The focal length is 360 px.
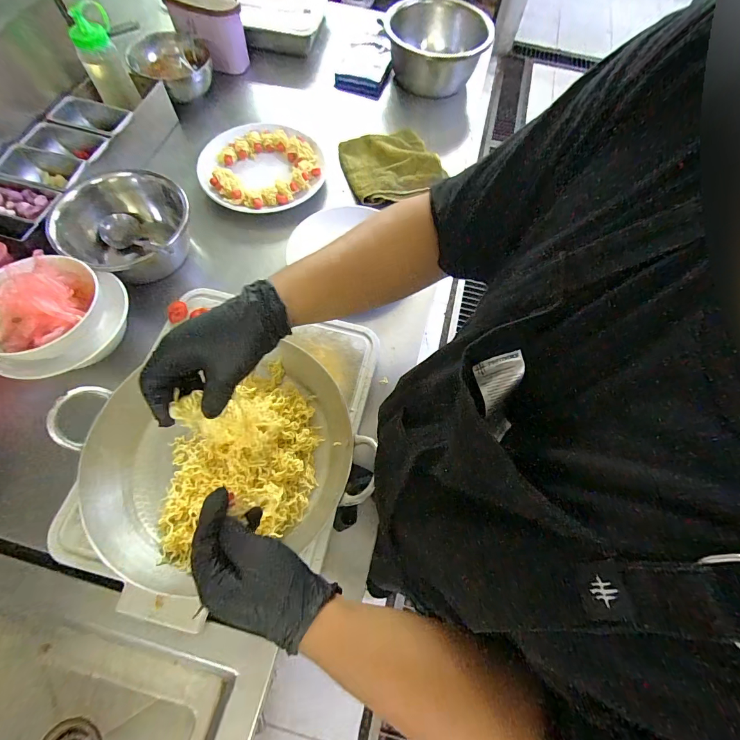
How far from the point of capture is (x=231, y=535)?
29.1 cm

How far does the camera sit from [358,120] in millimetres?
972

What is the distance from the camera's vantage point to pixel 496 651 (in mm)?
265

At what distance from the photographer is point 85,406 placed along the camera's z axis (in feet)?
1.48

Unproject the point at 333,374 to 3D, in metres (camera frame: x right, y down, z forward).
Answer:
(-0.057, 0.007, 0.562)

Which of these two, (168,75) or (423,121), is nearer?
(168,75)

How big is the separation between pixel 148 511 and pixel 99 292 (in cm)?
33.1

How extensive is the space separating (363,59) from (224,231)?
2.050 feet

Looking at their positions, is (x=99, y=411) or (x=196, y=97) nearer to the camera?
(x=99, y=411)

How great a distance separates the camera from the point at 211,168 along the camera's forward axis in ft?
2.42

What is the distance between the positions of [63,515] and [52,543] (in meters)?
0.03

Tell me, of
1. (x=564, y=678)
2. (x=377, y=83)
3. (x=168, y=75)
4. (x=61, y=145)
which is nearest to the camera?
(x=564, y=678)

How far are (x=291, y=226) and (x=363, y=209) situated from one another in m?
0.15

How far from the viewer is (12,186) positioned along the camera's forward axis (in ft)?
2.12

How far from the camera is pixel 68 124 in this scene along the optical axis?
0.71 meters

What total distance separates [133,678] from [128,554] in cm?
16.9

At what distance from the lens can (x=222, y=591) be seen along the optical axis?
0.855 ft

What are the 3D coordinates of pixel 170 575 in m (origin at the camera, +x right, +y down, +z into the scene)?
(-0.229, 0.237, 0.411)

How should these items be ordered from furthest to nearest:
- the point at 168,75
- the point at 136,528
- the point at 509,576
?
the point at 168,75 > the point at 136,528 > the point at 509,576

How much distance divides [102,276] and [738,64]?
2.285 ft

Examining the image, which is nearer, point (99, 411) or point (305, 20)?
point (99, 411)

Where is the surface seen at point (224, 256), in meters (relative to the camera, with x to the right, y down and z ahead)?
(-0.292, -0.229, 0.718)

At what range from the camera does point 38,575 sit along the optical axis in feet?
1.53
